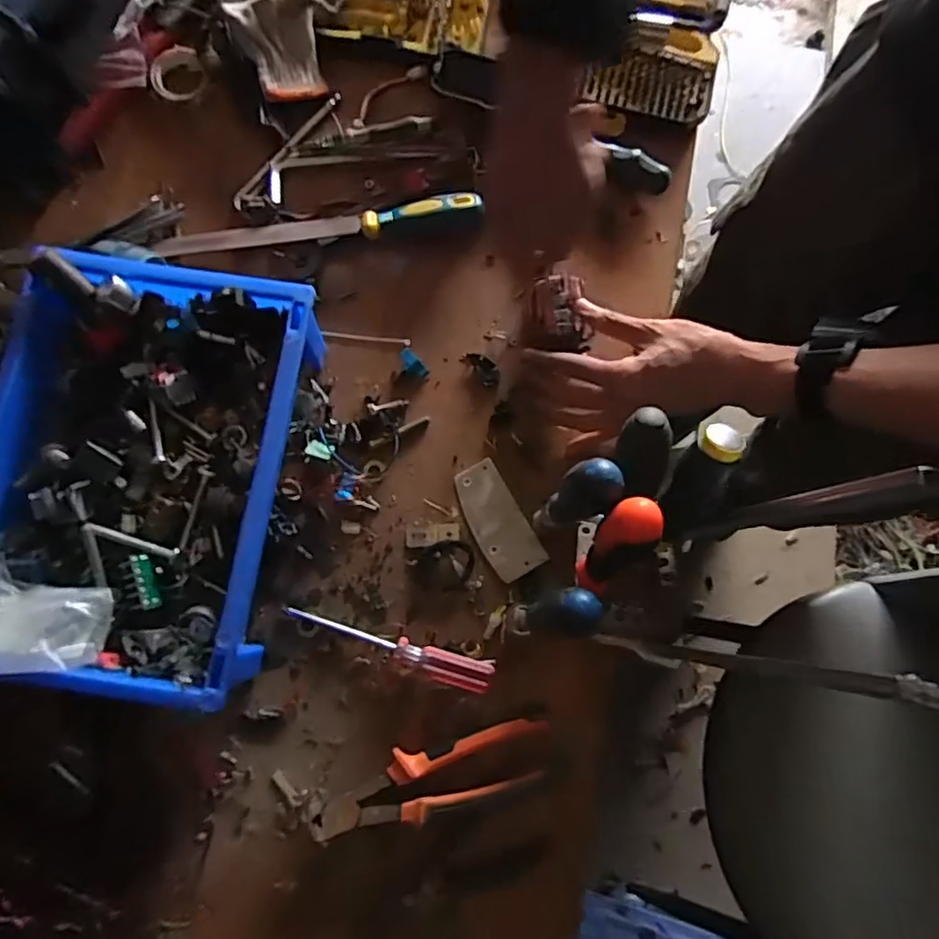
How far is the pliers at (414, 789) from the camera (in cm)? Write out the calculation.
Edge pixels: (308, 824), (547, 765)
Actual size across the view: about 18.5 cm
Apparent size = sqrt((547 - 308)^2 + (824 - 765)^2) = 246 px
Focal length: about 610 px
Distance = focal length * actual size / apparent size = 610 * 18.5 / 246 = 45.9 cm
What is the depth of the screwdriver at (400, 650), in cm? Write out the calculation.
Edge pixels: (285, 614), (495, 671)
Actual size across the view: about 17.2 cm
Apparent size = sqrt((495 - 285)^2 + (671 - 614)^2) = 218 px
Distance = focal length * actual size / apparent size = 610 * 17.2 / 218 = 48.1 cm
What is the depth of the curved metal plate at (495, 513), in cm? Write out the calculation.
Edge pixels: (464, 469), (526, 574)
Actual size across the view: about 10.2 cm
Apparent size = sqrt((526 - 464)^2 + (574 - 469)^2) = 122 px
Distance = focal length * actual size / apparent size = 610 * 10.2 / 122 = 51.0 cm
